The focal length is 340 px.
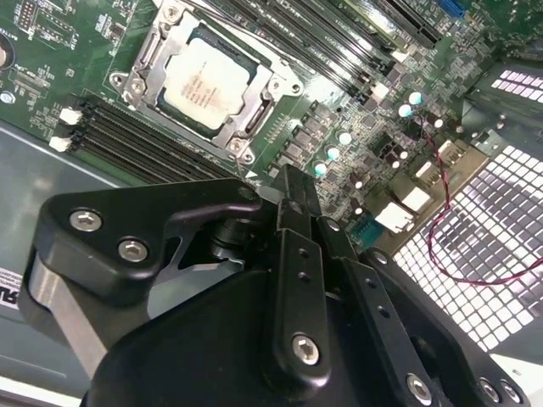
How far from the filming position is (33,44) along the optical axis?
0.195m

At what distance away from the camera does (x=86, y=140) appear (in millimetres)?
222

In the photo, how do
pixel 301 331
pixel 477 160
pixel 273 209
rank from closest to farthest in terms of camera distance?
1. pixel 301 331
2. pixel 273 209
3. pixel 477 160

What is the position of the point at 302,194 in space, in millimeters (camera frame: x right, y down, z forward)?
(13, -3, 141)

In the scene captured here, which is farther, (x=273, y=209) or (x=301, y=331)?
(x=273, y=209)

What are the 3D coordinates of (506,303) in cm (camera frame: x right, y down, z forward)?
(11.2, 4.8, 15.8)

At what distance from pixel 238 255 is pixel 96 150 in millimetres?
163

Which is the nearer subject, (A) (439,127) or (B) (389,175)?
(A) (439,127)

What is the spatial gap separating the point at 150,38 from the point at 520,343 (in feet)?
0.788

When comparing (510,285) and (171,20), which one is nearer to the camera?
(510,285)

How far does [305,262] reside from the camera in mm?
89

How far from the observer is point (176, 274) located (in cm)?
9.7

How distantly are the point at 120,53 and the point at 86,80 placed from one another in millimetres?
28

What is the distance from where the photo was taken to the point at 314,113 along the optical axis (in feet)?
0.718

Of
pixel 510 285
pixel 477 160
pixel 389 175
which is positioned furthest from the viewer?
pixel 389 175

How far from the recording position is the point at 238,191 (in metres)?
0.111

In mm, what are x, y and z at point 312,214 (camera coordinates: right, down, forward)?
(17, 5, 131)

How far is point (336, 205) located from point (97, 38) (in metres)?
0.193

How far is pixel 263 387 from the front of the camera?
2.36 inches

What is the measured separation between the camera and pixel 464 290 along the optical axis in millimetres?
179

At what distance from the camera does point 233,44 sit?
0.196m
